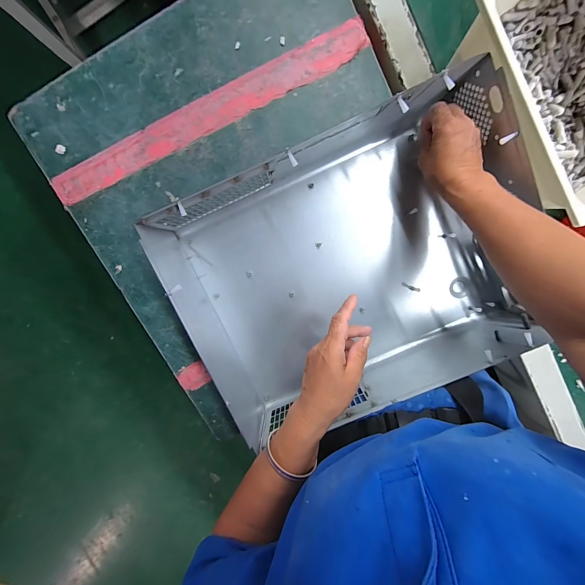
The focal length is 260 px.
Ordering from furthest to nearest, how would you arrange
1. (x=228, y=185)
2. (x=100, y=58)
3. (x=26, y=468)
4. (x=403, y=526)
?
(x=26, y=468) → (x=100, y=58) → (x=228, y=185) → (x=403, y=526)

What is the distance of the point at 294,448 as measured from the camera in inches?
10.52

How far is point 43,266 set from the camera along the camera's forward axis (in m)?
1.42

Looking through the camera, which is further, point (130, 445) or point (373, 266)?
point (130, 445)

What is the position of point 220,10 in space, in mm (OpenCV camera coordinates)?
(-95, -371, 336)

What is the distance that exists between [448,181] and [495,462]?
0.28 meters

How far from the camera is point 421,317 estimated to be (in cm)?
41.3

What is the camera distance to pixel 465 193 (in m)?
0.29

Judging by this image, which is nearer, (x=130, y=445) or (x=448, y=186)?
(x=448, y=186)

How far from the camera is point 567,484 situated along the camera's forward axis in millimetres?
152

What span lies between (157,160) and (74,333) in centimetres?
115.7

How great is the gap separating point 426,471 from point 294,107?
438mm

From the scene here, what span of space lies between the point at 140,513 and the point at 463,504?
190.0 cm

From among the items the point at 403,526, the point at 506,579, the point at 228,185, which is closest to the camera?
the point at 506,579

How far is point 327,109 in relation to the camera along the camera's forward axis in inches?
14.39

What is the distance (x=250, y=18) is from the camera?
340 mm

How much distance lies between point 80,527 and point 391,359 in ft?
6.70

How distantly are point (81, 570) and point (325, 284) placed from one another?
6.920ft

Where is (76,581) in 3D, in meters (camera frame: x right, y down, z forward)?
(-1.133, 1.513, 1.336)

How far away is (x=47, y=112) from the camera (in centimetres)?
35.3

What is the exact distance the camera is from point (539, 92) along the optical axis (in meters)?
0.31

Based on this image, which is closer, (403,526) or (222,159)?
(403,526)

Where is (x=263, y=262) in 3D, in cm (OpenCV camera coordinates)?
(-4.4, -4.7, 39.7)
